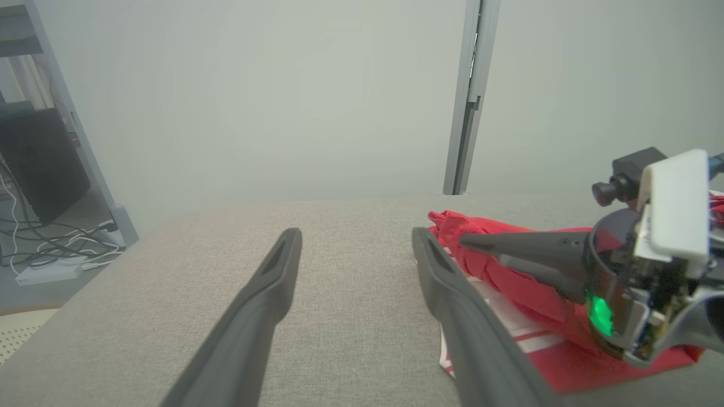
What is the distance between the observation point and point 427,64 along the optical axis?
641 millimetres

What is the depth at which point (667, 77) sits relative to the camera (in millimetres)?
650

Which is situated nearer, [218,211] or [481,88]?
[218,211]

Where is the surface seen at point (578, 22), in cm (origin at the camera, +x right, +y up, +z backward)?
(49.3, 44.4, -60.2)

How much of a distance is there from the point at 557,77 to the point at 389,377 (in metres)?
0.790

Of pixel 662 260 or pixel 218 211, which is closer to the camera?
pixel 662 260

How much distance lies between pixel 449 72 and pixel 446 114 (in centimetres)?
9.6

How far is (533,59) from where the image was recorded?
639 millimetres

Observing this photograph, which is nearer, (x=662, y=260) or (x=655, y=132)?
(x=662, y=260)

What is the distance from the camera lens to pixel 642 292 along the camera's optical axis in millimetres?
113

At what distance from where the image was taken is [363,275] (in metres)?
0.299

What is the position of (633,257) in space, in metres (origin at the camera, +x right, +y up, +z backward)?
(0.117, -0.018, -0.114)

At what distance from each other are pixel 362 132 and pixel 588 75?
1.876ft

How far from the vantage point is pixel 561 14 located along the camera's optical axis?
59.6 centimetres

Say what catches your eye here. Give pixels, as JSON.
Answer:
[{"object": "garment", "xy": [492, 276]}]

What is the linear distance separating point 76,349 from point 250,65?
0.604 metres

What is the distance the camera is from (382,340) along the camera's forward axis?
231 mm

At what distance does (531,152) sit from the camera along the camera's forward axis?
0.740 m
